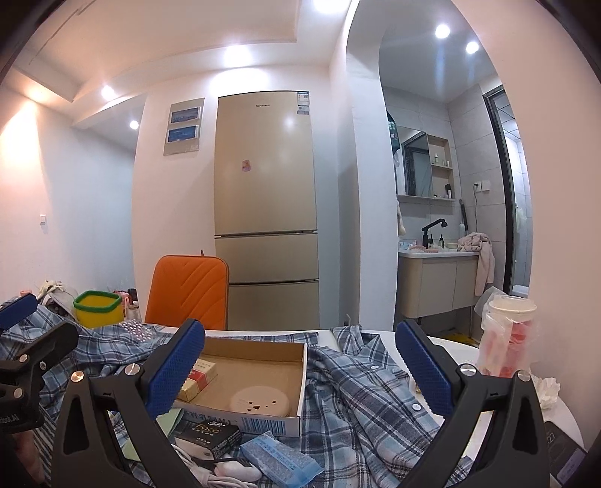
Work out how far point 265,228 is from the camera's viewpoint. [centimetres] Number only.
113.0
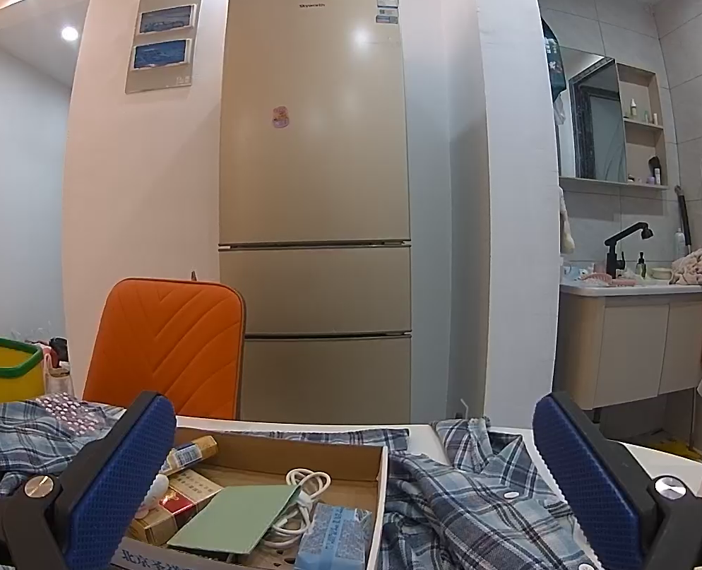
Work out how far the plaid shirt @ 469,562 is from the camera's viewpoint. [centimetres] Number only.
24.0
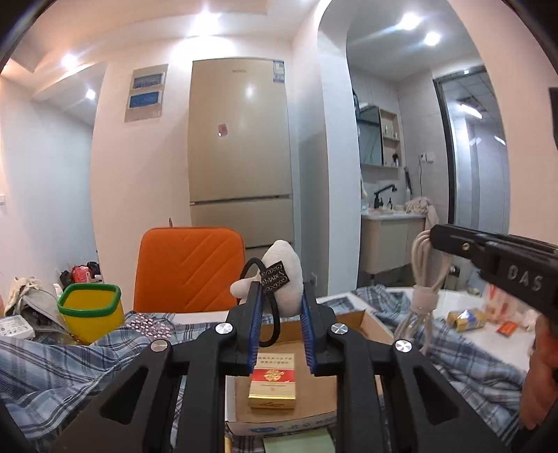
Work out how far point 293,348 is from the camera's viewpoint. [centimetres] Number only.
31.6
